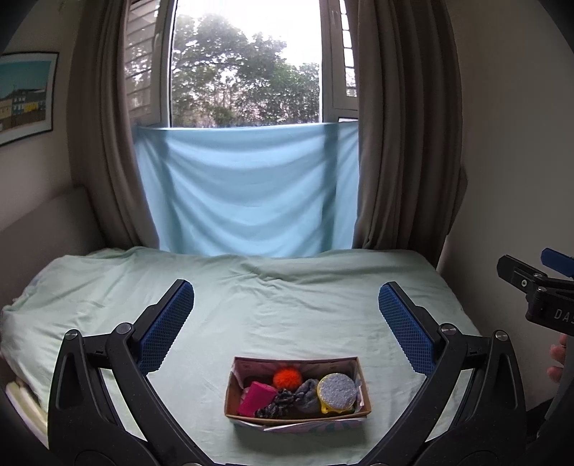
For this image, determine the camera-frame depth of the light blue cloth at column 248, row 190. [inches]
44.8 inches.

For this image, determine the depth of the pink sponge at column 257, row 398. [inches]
15.0 inches.

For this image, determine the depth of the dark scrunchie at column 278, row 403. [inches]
14.3 inches.

